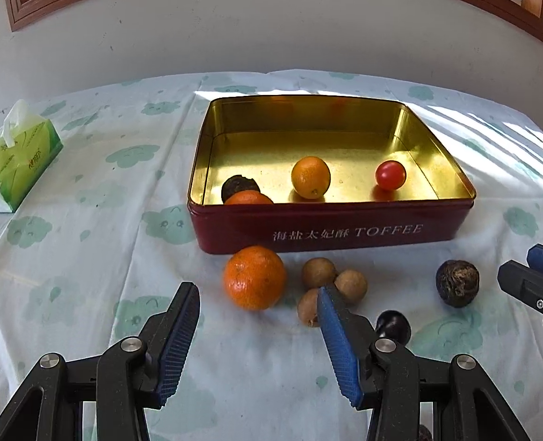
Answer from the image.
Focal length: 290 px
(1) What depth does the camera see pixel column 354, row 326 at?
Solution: About 8.8 centimeters
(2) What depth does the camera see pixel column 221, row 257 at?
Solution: About 21.7 centimeters
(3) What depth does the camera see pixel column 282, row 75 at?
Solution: About 46.5 centimeters
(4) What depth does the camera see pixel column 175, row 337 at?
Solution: About 8.2 centimeters
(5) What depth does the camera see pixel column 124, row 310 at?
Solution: About 18.2 centimeters
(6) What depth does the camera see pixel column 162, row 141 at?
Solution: About 32.8 centimeters
